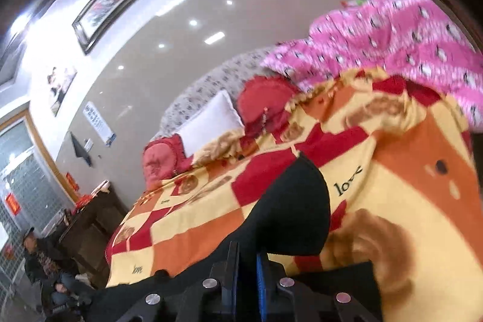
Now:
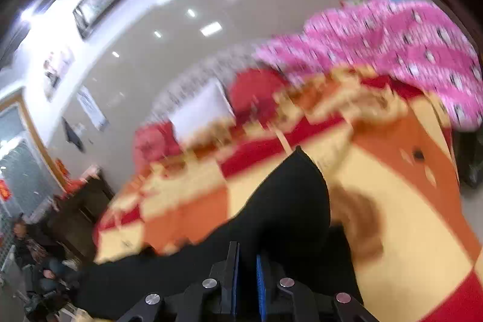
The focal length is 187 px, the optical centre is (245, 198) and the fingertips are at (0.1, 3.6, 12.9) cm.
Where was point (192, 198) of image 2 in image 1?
[204, 221]
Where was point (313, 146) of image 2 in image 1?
[331, 163]
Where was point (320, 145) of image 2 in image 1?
[340, 162]
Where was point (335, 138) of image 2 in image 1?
[356, 153]
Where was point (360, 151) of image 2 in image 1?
[385, 170]
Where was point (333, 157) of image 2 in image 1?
[355, 177]
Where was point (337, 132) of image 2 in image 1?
[357, 145]
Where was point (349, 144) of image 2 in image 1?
[372, 161]
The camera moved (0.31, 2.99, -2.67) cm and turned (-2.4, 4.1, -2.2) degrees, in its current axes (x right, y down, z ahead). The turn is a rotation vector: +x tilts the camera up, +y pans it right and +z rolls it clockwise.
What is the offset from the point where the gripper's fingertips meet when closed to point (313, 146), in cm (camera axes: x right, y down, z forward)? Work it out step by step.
Same point in image 1: (331, 163)
Lens distortion: too large to triangulate
Estimated depth ≈ 30.2 cm
Right of the camera ≈ 11.9 cm
Down from the camera ≈ -9.0 cm
From the fingertips = (right, down, depth) − fingertips = (11.9, -9.0, 30.2) − (0.1, 3.6, 12.9) = (11.8, -12.6, 17.3) cm
Is that point where the fingertips would close? no
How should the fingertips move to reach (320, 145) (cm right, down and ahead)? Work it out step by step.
Same point in image 1: (340, 162)
Lens distortion: too large to triangulate
Estimated depth ≈ 29.3 cm
Right of the camera ≈ 13.0 cm
Down from the camera ≈ -9.1 cm
From the fingertips = (right, down, depth) − fingertips = (13.0, -9.1, 29.3) − (0.1, 3.6, 12.9) = (12.9, -12.7, 16.4) cm
Is that point where the fingertips would close? no
